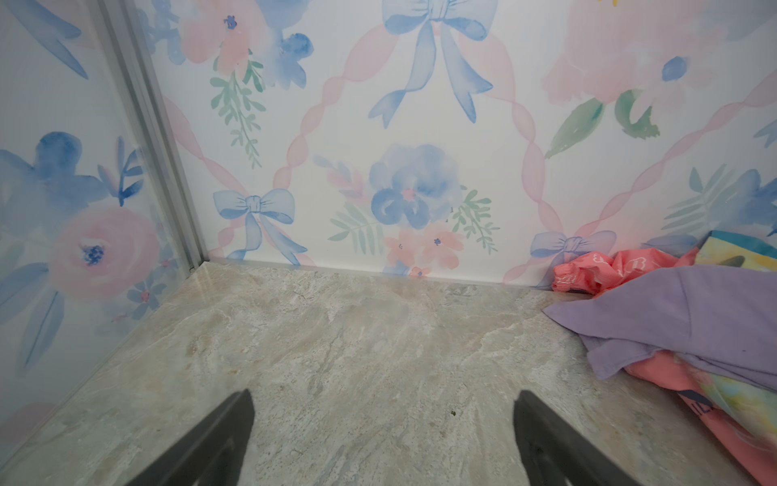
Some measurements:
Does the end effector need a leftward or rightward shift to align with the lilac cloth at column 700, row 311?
Right
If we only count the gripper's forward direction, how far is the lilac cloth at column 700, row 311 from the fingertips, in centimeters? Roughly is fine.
Around 16 cm
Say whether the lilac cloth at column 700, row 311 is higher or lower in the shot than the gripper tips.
Higher
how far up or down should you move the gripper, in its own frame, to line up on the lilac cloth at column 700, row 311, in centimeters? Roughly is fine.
Down 9 cm
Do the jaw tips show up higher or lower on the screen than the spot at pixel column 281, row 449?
Higher
